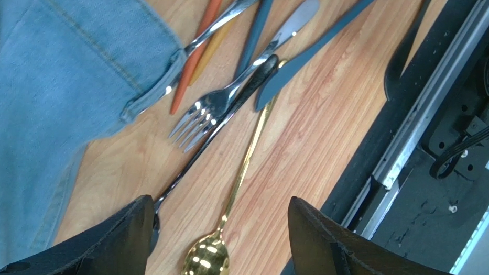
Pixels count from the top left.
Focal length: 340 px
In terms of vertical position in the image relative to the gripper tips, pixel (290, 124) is further up.
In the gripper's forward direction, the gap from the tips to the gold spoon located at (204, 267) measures 2.7 cm.
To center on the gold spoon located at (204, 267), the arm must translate left.
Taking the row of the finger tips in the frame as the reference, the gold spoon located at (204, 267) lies below it.
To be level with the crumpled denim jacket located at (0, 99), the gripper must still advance 8.0 cm.
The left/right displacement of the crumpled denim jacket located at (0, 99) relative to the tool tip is 13.5 cm to the left.
